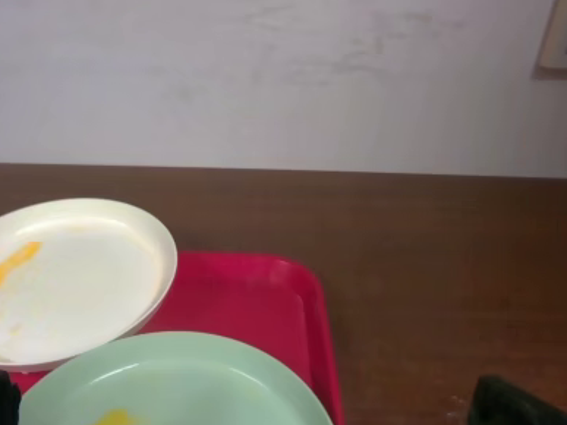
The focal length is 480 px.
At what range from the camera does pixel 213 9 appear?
0.538 metres

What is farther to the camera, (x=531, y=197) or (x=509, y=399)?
(x=531, y=197)

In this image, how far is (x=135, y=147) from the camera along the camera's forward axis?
0.607 meters

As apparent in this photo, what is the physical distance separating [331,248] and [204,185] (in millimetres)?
192

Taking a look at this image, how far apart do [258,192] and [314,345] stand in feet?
0.866

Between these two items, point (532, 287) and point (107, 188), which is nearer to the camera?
point (532, 287)

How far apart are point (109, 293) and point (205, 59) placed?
31.8cm

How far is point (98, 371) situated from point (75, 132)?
1.300 ft

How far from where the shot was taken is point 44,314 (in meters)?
0.344

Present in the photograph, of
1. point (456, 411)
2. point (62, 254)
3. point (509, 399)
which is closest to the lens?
point (509, 399)

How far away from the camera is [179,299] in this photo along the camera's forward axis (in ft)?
1.244

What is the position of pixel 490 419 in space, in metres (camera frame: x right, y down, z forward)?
(0.038, 0.038, 0.090)

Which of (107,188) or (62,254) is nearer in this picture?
(62,254)

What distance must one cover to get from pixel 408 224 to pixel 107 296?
0.316 meters

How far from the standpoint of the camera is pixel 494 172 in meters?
0.657

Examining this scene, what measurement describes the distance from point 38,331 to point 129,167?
0.319 meters

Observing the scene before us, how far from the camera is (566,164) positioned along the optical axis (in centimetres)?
65.7

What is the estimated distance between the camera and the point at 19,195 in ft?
1.720

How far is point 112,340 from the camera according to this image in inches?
12.00

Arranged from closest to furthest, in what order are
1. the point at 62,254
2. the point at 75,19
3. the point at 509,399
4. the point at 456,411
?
the point at 509,399
the point at 456,411
the point at 62,254
the point at 75,19

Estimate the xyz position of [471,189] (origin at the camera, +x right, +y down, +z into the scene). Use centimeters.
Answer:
(23.0, -2.8, 61.1)

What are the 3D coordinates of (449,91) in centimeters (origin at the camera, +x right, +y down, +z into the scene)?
(20.0, -14.7, 60.1)

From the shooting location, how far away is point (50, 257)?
0.391 m
